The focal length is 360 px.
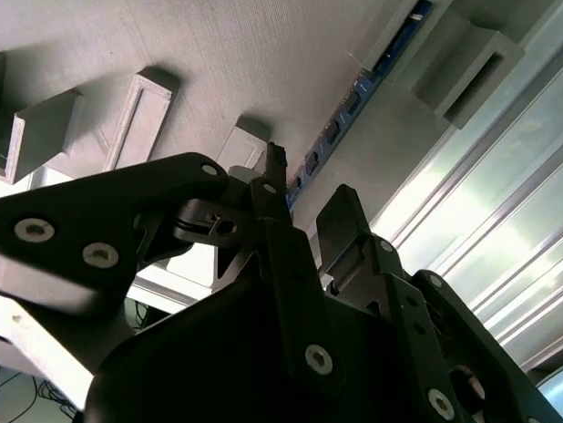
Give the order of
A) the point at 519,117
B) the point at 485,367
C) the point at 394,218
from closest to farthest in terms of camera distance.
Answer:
the point at 485,367 → the point at 519,117 → the point at 394,218

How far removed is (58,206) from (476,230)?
21.1 cm

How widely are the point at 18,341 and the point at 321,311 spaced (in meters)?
0.059

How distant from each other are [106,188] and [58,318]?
0.032m

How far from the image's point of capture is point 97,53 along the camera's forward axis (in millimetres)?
158

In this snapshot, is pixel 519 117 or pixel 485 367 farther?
pixel 519 117

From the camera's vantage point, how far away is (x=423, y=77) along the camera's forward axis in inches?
6.28

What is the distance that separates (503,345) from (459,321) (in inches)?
7.90

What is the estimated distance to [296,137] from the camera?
0.580 feet

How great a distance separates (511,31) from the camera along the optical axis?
5.99 inches

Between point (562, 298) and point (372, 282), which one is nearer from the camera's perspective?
point (372, 282)

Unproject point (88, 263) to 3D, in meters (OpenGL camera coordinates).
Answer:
(-0.036, -0.010, -0.067)

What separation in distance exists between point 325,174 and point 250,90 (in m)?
0.056

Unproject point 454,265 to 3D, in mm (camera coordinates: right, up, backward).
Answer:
(108, -34, -225)

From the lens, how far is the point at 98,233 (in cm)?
7.3

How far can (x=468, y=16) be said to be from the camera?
14.9 centimetres

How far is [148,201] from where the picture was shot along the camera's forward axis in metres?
0.089

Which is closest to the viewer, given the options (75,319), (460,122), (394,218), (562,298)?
(75,319)

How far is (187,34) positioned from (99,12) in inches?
1.46

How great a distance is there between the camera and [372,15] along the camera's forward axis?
148 millimetres

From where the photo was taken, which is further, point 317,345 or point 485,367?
point 485,367

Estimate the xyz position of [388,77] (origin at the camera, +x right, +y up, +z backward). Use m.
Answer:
(0.041, 0.052, -0.138)

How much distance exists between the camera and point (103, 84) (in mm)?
165
